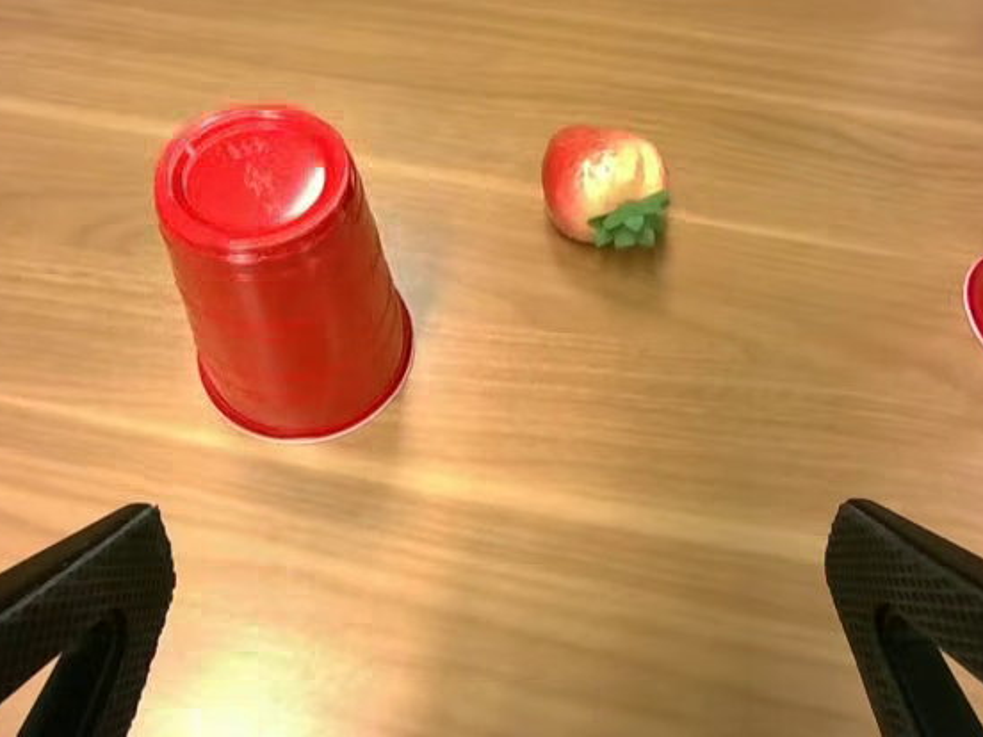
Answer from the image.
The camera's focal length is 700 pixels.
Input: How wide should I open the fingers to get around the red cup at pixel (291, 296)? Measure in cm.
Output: 6.9 cm
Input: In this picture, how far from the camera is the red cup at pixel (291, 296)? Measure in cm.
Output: 22.5 cm
